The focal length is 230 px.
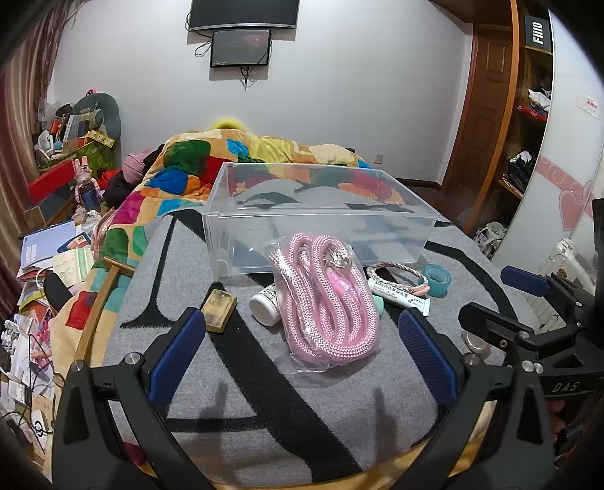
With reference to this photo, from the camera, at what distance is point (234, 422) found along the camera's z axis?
11.6 cm

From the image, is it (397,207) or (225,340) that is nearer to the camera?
(225,340)

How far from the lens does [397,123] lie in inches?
69.74

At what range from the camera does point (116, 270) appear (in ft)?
1.090

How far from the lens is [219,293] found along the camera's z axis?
199 millimetres

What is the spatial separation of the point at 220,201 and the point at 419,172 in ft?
8.062

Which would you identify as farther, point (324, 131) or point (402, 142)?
point (402, 142)

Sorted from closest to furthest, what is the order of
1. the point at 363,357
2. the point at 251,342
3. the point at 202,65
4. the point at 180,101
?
the point at 363,357, the point at 251,342, the point at 202,65, the point at 180,101

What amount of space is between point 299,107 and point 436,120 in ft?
4.604

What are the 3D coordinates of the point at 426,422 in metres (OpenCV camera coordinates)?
(0.094, 0.135, 0.116)

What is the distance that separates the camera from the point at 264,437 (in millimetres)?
110

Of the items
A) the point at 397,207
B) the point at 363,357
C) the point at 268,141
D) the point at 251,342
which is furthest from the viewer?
the point at 268,141

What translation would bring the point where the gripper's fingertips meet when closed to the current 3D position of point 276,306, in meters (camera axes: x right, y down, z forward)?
(-0.020, 0.014, 0.047)

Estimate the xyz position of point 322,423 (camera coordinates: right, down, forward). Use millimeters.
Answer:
(14, 121, 121)

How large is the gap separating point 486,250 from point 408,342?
62.94 inches

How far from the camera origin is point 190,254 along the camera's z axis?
25.2 centimetres

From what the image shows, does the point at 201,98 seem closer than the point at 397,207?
No

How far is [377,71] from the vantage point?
1420 mm

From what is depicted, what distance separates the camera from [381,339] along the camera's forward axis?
0.603ft

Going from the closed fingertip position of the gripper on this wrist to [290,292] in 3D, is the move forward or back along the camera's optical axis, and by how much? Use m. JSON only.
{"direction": "forward", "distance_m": 0.040}

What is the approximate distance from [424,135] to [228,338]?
2.439 metres

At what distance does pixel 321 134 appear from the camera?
172.9cm

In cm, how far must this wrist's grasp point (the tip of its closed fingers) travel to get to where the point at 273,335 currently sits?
6.9

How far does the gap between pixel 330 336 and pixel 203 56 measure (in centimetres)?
180.6

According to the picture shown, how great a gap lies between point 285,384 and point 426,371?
107mm

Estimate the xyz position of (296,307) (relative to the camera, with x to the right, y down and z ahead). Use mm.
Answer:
(-4, 47, 167)

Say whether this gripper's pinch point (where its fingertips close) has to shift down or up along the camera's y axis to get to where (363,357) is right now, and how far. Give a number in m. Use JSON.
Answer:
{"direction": "down", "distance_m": 0.048}
